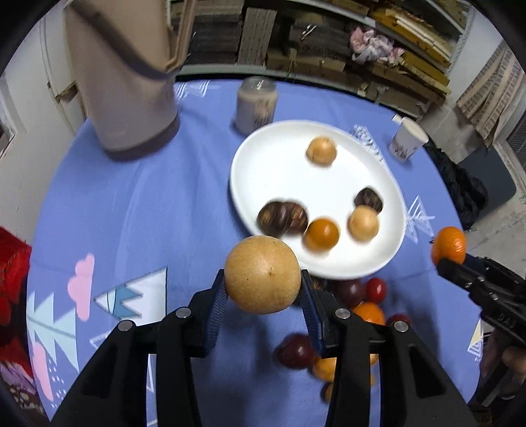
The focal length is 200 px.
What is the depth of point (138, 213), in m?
0.23
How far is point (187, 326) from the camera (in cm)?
7.0
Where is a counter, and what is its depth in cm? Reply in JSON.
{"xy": [131, 204], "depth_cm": 23.7}
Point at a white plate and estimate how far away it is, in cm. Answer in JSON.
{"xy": [273, 164], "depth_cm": 28.8}
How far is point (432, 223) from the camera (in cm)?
30.2
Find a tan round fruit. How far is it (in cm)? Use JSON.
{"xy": [262, 274], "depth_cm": 10.1}
